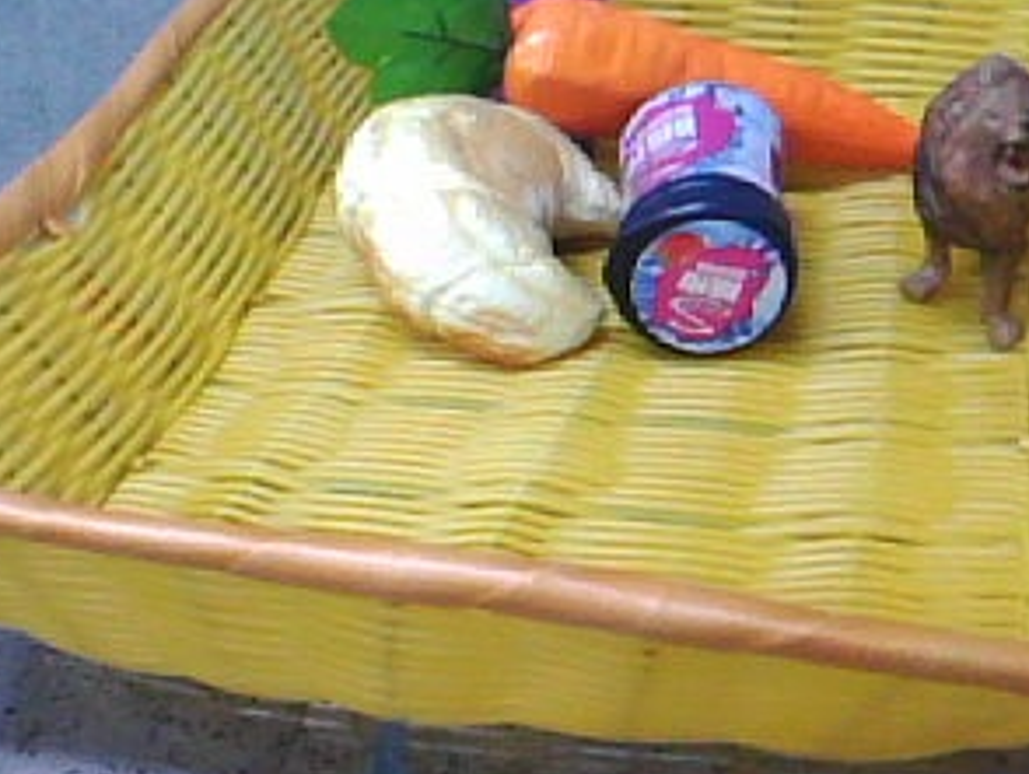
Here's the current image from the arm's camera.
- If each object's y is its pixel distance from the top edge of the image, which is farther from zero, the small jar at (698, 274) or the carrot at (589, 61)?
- the small jar
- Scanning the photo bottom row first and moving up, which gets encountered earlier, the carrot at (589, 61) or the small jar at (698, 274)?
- the small jar
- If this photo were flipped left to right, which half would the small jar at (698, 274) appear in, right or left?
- left
